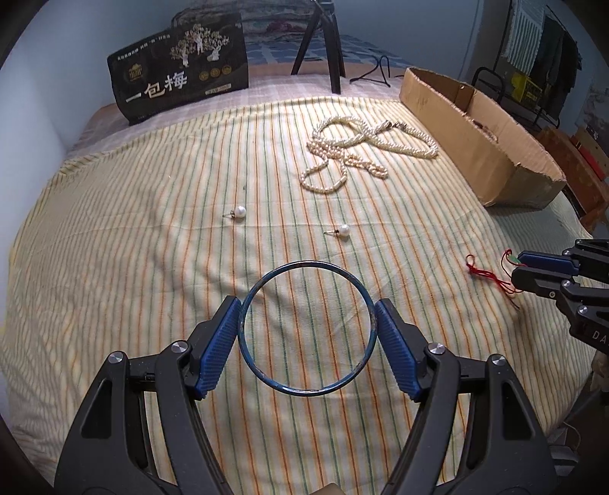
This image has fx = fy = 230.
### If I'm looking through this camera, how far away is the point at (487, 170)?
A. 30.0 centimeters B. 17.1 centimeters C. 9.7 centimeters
B.

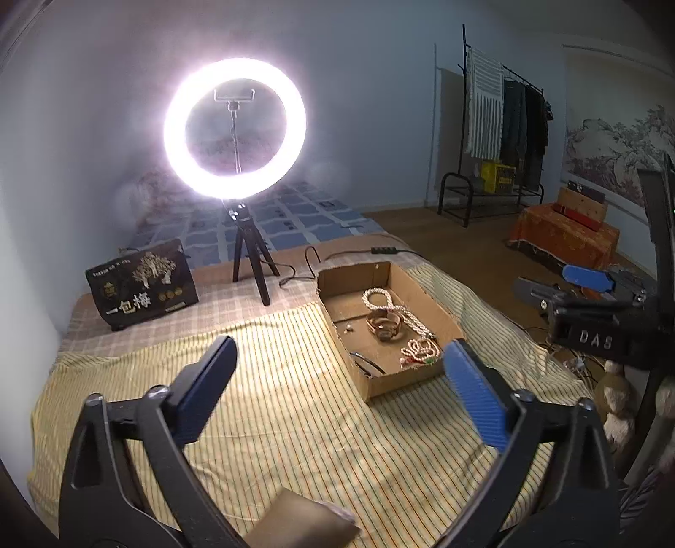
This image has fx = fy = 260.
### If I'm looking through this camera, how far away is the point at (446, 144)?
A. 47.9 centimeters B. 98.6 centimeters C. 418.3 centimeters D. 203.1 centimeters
D.

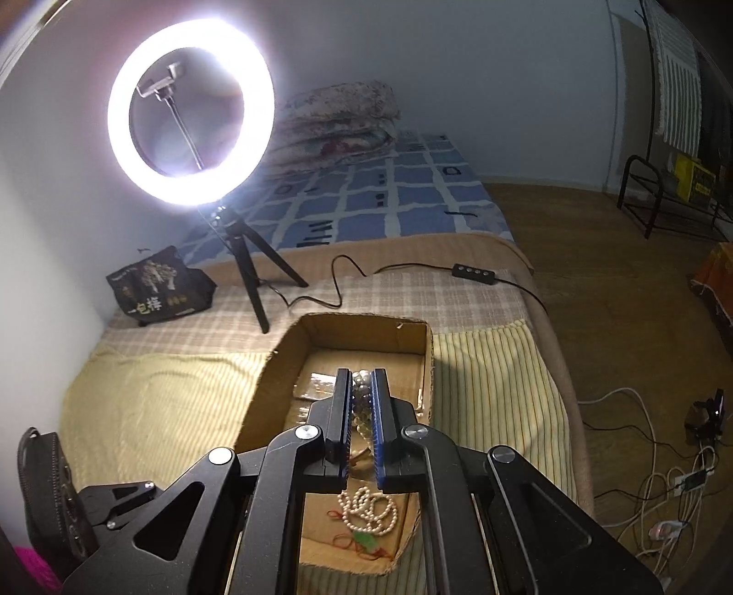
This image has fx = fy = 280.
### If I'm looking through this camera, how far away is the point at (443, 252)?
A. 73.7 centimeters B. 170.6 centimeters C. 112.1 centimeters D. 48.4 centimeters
D.

